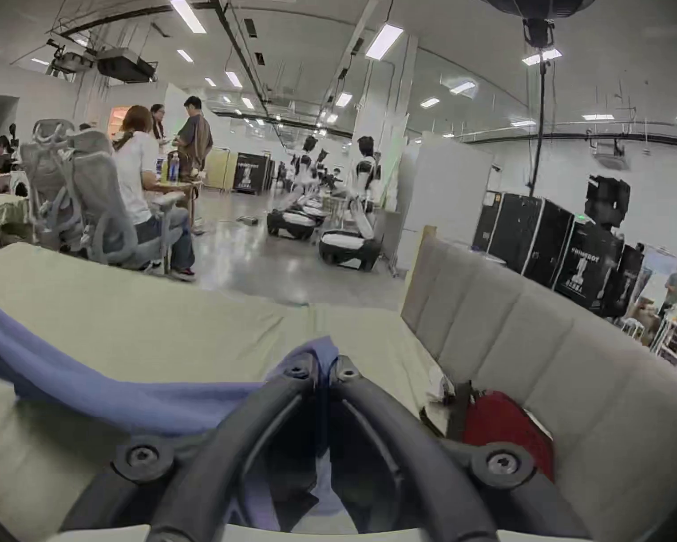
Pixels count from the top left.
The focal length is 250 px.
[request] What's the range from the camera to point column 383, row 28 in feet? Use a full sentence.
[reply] Point column 383, row 28 lies at roughly 8.0 ft from the camera.
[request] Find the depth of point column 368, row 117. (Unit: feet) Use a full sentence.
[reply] The distance between the camera and point column 368, row 117 comes out to 15.8 ft.
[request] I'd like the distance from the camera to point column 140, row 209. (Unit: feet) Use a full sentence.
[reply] The picture puts point column 140, row 209 at a depth of 3.4 ft.
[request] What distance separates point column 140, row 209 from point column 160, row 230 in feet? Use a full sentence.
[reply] As the crow flies, point column 140, row 209 to point column 160, row 230 is 0.6 ft.
